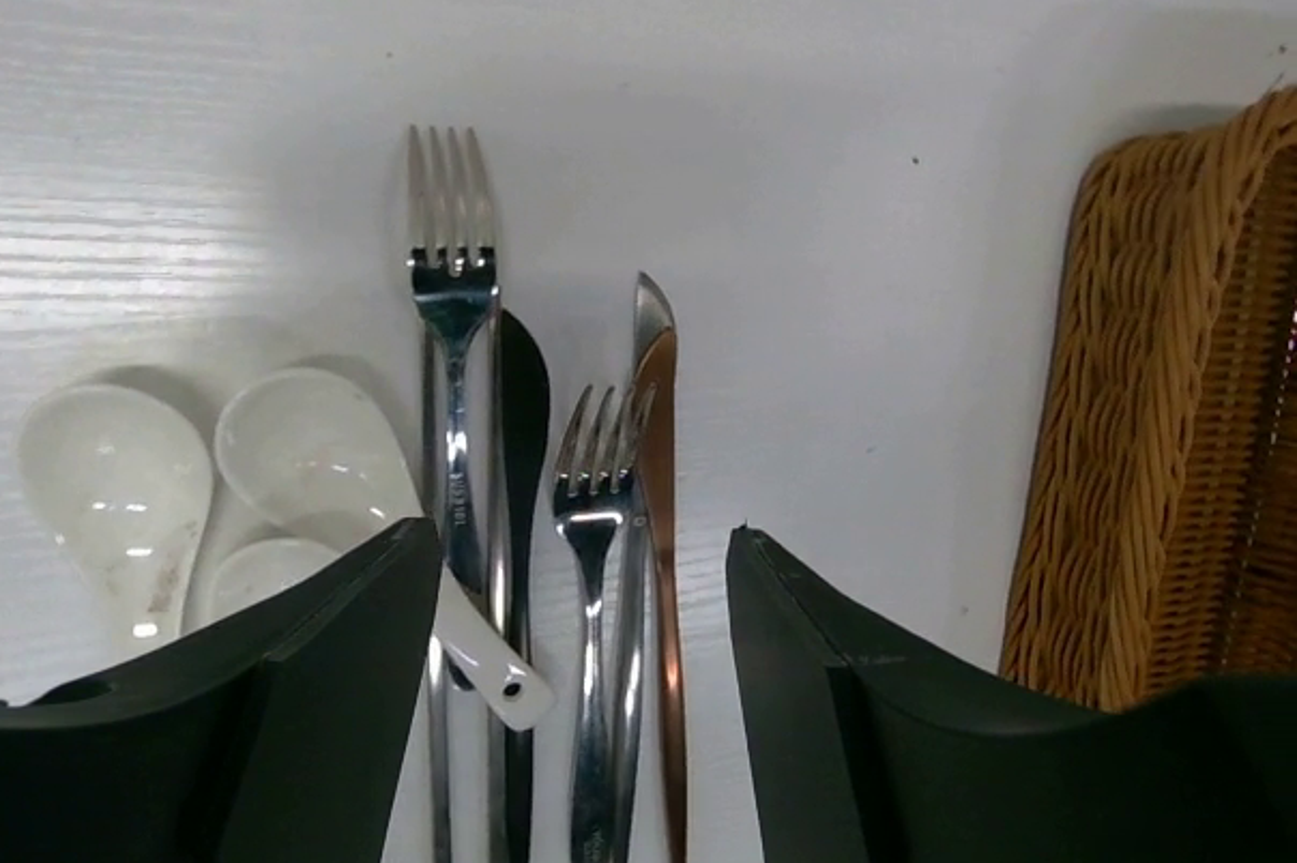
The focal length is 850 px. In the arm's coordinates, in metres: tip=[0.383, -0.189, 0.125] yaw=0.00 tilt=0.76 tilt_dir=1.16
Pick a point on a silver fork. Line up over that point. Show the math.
Silver fork: at (593, 473)
Spot straight below the gripper: (462, 437)
Gap right in the image ~ 0.040 m
Gap up in the image ~ -0.014 m
Image right, in the arm's axes = (cos(yaw), sin(yaw)) = (cos(0.00), sin(0.00)) = (1.000, 0.000)
Image up, in the arm's axes = (-sin(yaw), cos(yaw)) = (0.000, 1.000)
Move = gap right * image right + gap up * image up = 0.040 * (1.000, 0.000) + (-0.014) * (0.000, 1.000) = (0.040, -0.014) m
Goal = tip + move = (0.383, -0.189) + (0.040, -0.014) = (0.423, -0.203) m
Length of the move = sqrt(0.040**2 + (-0.014)**2) = 0.042 m
Lined up already (within 0.02 m)? 0.042 >= 0.02, so no
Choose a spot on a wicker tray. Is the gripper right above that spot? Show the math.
Wicker tray: at (1156, 569)
Spot straight below the gripper: (462, 437)
Gap right in the image ~ 0.215 m
Gap up in the image ~ -0.047 m
Image right, in the arm's axes = (cos(yaw), sin(yaw)) = (cos(0.00), sin(0.00)) = (1.000, 0.000)
Image up, in the arm's axes = (-sin(yaw), cos(yaw)) = (0.000, 1.000)
Move = gap right * image right + gap up * image up = 0.215 * (1.000, 0.000) + (-0.047) * (0.000, 1.000) = (0.215, -0.047) m
Goal = tip + move = (0.383, -0.189) + (0.215, -0.047) = (0.598, -0.236) m
Length of the move = sqrt(0.215**2 + (-0.047)**2) = 0.220 m
Lined up (within 0.02 m)? 0.220 >= 0.02, so no
